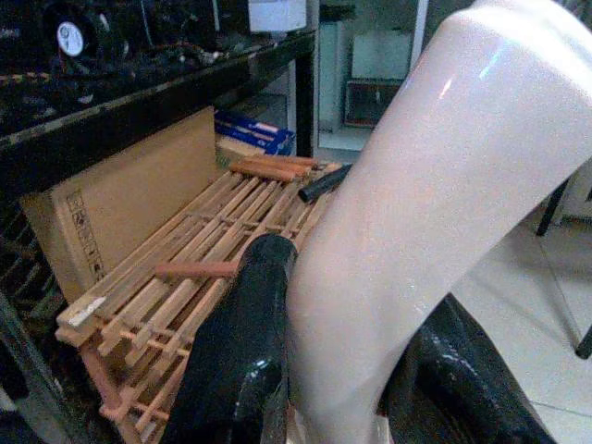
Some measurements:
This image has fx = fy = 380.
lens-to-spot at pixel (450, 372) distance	2.2 in
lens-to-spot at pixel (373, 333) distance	2.4 in
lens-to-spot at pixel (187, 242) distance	25.3 in
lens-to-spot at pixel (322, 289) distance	2.5 in
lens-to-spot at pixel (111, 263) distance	22.4 in
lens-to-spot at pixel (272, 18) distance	46.3 in
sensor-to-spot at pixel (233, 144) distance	37.9 in
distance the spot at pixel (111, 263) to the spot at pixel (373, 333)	23.1 in
